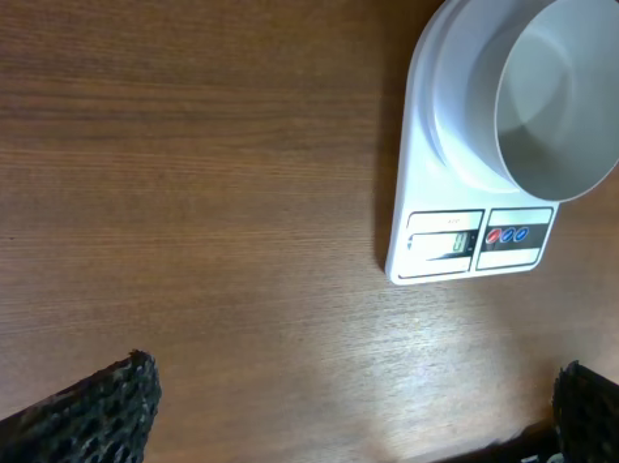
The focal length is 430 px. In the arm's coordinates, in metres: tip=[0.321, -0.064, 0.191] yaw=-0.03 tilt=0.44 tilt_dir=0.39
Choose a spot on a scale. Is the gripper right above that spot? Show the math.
Scale: pixel (472, 226)
Spot straight below the gripper: (239, 205)
Offset right in the picture ≈ 0.172 m
Offset up in the picture ≈ -0.026 m
Picture right, in the arm's axes = (cos(yaw), sin(yaw)) = (cos(-0.03), sin(-0.03)) = (1.000, -0.030)
Picture up, in the arm's axes = (-sin(yaw), cos(yaw)) = (0.030, 1.000)
Move = offset right × picture right + offset up × picture up = 0.172 × (1.000, -0.030) + (-0.026) × (0.030, 1.000) = (0.171, -0.031) m
New position = tip + move = (0.321, -0.064) + (0.171, -0.031) = (0.492, -0.095) m
Distance to move = √(0.171² + (-0.031)²) = 0.174 m
Lined up (within 0.02 m)? 0.174 ≥ 0.02, so no
